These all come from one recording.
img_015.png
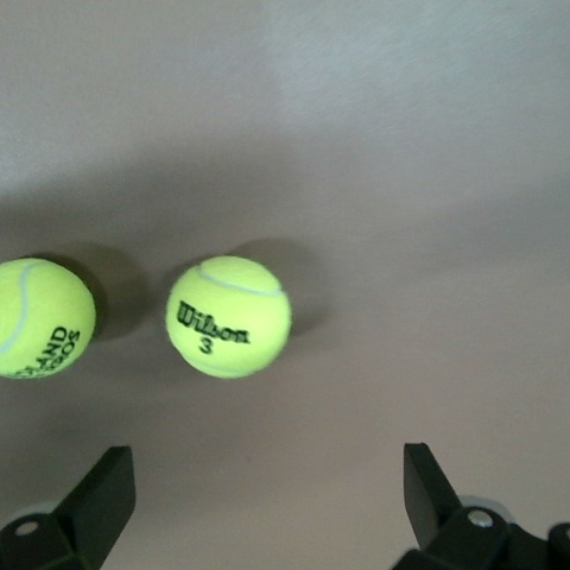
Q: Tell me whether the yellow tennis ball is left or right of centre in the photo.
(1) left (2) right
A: 1
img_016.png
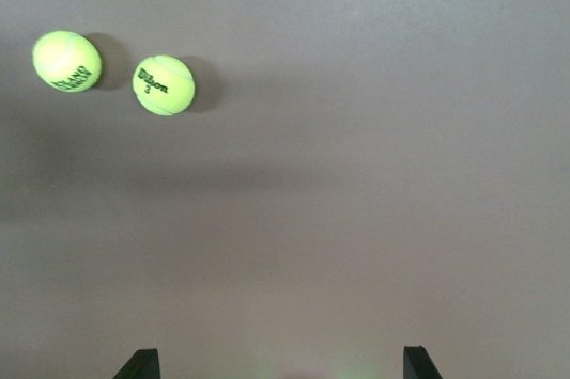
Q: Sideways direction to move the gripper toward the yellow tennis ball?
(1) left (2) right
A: 1
